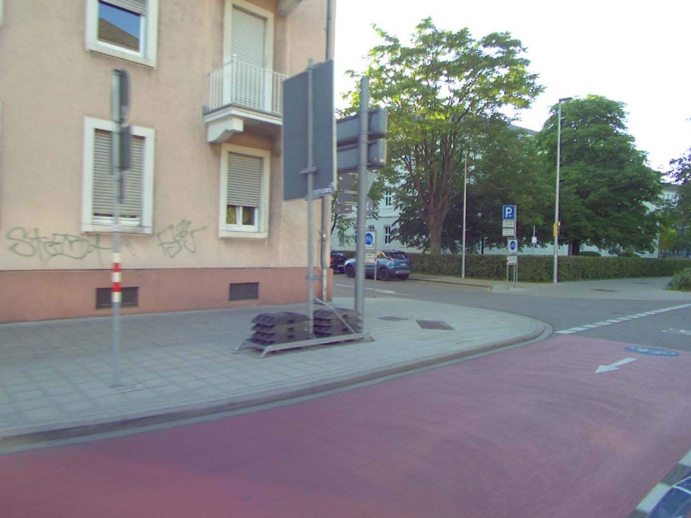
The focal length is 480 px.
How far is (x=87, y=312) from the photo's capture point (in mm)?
8909

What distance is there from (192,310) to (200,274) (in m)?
0.83

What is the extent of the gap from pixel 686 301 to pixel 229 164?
49.4 ft

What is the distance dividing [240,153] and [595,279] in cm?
2253

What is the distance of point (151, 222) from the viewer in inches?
387

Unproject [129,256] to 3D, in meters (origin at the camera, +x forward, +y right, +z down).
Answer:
(9.51, -4.41, -0.05)

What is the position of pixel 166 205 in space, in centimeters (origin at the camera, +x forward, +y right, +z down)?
(1008, -386, -111)

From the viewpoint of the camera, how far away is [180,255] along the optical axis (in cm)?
1032

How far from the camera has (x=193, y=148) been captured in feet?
34.3

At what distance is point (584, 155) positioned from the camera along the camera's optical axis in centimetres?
3900

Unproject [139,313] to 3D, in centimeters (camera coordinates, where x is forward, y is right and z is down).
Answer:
(954, -421, 107)

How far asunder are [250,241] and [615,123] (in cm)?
3814

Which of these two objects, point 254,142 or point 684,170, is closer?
point 254,142

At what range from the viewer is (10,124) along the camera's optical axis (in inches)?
311

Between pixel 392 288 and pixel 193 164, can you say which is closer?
pixel 193 164

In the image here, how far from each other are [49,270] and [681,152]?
1312 inches

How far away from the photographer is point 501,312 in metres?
12.8

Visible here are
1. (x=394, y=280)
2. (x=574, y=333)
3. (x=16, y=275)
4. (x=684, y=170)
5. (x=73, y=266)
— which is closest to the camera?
(x=16, y=275)

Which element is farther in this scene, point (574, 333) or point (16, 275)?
point (574, 333)

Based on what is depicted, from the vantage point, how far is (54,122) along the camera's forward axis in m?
8.43

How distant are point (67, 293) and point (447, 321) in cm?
768

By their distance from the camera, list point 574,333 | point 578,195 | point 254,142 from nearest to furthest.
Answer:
point 574,333 → point 254,142 → point 578,195

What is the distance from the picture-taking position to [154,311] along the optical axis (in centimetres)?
982
